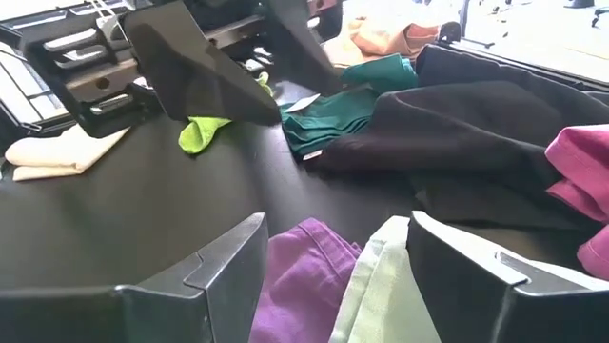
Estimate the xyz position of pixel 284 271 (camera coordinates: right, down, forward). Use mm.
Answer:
(-21, 72, 231)

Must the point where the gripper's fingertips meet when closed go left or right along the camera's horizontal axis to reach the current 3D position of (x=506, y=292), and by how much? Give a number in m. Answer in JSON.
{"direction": "right", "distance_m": 0.026}

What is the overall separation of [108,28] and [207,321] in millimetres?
156

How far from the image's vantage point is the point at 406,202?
0.926 ft

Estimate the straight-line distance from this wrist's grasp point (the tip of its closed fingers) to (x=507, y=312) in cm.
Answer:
5.8

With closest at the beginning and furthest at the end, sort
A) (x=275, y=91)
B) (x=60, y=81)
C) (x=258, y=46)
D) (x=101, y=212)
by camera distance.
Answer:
1. (x=60, y=81)
2. (x=258, y=46)
3. (x=101, y=212)
4. (x=275, y=91)

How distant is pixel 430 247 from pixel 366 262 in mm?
105

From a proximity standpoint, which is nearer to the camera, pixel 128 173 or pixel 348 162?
pixel 348 162

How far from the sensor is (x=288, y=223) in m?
0.284

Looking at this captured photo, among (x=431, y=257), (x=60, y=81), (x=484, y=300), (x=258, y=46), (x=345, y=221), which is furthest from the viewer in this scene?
(x=345, y=221)

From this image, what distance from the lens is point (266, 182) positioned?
336 mm

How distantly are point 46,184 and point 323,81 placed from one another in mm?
439

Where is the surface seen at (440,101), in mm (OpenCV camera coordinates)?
(132, -74, 318)

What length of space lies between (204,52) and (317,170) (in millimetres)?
212

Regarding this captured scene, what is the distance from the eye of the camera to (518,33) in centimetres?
289.3

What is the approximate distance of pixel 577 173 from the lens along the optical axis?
0.221 metres

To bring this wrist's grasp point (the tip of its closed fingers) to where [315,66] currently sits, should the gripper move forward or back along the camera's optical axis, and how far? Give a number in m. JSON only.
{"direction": "forward", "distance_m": 0.041}

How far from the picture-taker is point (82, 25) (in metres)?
0.139

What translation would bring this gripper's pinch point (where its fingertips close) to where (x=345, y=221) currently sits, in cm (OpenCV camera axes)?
(2.0, 2.4, 16.6)

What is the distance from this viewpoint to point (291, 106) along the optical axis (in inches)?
17.08

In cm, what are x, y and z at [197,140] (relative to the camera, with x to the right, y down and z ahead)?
(-15.2, -4.4, 41.1)

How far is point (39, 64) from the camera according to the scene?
0.137 metres

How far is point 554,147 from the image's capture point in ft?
0.769

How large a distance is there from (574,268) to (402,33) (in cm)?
41.2

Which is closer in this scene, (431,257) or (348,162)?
(431,257)

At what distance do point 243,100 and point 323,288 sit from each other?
0.439 ft

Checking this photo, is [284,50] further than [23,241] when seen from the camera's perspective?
No
